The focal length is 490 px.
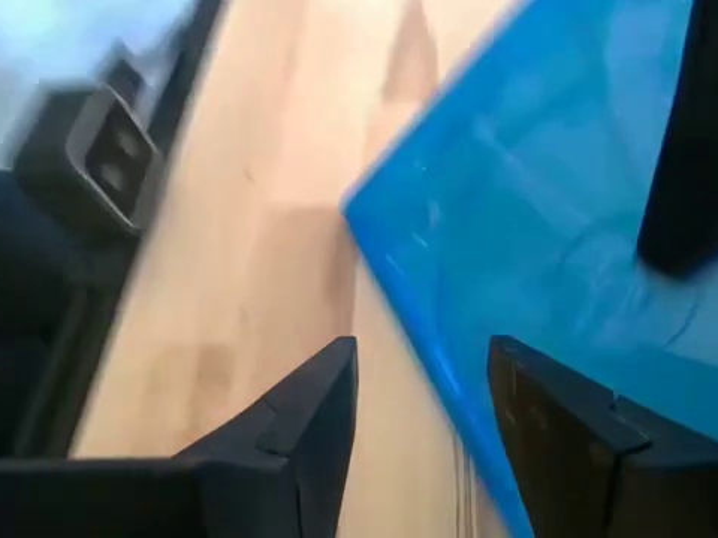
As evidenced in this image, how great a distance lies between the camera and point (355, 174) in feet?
0.754

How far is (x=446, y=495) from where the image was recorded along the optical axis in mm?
153

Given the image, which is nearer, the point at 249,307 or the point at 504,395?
the point at 504,395

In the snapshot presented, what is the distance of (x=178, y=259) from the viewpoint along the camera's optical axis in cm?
20.9

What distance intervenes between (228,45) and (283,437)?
284mm

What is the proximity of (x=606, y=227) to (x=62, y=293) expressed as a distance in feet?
0.676

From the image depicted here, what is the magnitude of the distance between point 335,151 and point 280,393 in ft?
0.588

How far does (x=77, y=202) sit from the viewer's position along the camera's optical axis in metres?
0.183

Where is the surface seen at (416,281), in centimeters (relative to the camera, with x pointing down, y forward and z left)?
(0.5, 18.9, -2.3)

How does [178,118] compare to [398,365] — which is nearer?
[398,365]

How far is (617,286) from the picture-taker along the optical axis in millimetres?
138

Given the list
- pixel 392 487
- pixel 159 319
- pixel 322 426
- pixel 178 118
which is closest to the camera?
pixel 322 426

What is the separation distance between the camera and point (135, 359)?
0.608ft

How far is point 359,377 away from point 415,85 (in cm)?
16.6

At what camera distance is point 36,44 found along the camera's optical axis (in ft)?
0.993

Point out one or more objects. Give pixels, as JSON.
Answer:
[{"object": "case", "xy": [539, 284]}]

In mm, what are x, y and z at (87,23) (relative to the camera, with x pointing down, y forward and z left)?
(-156, 312, 172)

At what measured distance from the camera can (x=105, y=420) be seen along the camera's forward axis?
174 millimetres
